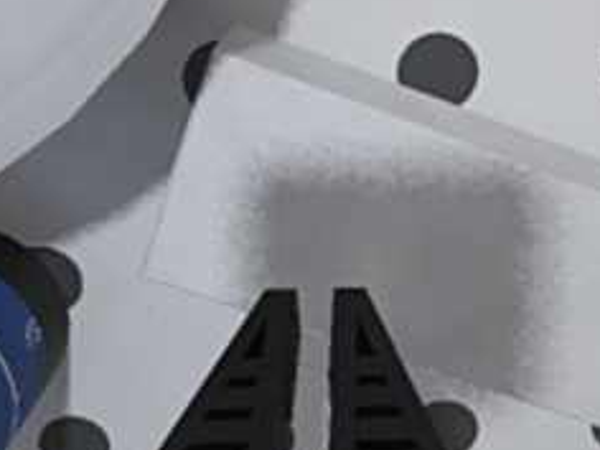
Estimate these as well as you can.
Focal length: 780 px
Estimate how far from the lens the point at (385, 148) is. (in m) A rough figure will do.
I'd say 0.15 m.
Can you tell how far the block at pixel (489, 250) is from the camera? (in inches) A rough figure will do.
The depth is 6 in.
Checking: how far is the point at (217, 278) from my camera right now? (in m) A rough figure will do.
Somewhere near 0.16 m.
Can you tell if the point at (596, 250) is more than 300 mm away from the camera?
Nope.
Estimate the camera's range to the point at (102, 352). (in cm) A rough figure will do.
Its depth is about 21 cm.
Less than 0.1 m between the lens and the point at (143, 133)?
Nope.
